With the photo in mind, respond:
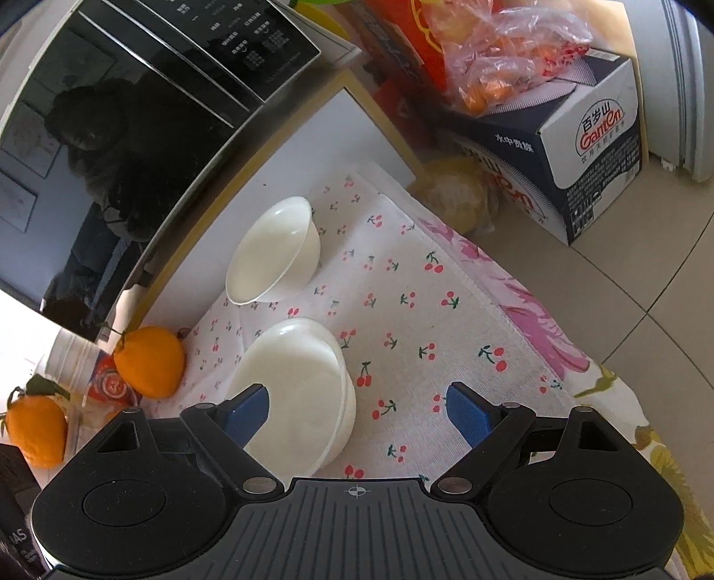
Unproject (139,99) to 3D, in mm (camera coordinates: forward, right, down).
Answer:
(216, -204, -195)

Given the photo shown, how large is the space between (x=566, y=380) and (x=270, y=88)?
32.0 cm

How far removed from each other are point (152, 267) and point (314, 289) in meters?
0.277

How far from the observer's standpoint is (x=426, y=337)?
0.196 m

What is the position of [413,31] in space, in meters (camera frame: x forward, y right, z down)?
(0.336, 0.076, -0.378)

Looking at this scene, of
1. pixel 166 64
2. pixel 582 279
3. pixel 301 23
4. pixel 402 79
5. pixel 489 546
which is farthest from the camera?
pixel 402 79

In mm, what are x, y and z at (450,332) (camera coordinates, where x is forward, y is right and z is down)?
(187, 53, 14)

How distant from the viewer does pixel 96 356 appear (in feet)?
1.188

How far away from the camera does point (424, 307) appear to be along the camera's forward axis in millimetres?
205

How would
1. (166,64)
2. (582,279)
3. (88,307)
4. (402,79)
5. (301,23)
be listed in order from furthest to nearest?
(402,79)
(582,279)
(88,307)
(301,23)
(166,64)

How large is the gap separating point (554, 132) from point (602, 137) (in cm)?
11.6

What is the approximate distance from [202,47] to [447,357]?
31.6 centimetres

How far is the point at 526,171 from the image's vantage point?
393mm

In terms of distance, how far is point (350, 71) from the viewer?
30.4 cm

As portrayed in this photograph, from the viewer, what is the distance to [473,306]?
0.602ft

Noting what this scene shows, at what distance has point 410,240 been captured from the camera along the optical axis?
236mm

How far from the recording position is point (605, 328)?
0.378m

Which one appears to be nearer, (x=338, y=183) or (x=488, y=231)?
(x=338, y=183)

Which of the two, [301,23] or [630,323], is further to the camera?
[630,323]

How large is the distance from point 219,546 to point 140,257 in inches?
14.13

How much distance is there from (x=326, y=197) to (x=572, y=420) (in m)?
0.315

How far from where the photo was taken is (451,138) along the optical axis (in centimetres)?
52.1

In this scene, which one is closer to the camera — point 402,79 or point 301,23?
point 301,23
